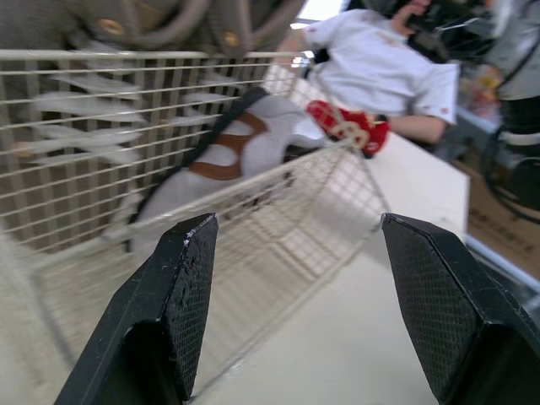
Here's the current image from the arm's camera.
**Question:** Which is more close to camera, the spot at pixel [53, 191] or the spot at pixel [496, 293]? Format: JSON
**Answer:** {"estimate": "spot at pixel [496, 293]"}

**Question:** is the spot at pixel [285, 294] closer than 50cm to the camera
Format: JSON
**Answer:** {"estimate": true}

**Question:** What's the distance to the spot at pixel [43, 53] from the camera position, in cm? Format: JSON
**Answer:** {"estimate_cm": 14.4}

